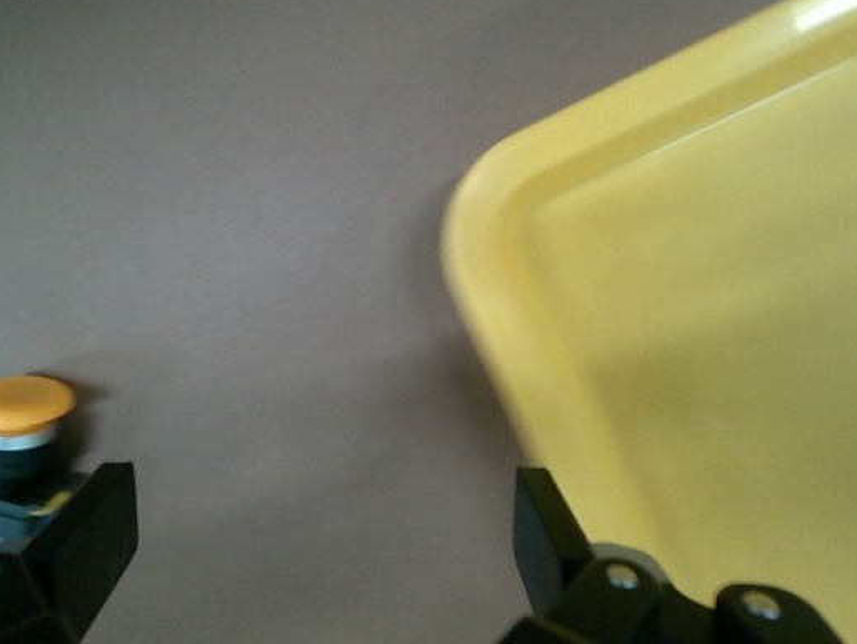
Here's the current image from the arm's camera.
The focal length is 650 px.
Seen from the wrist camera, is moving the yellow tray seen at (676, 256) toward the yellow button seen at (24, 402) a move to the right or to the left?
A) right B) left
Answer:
B)
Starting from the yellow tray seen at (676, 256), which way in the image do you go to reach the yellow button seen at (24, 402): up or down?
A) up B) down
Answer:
B)
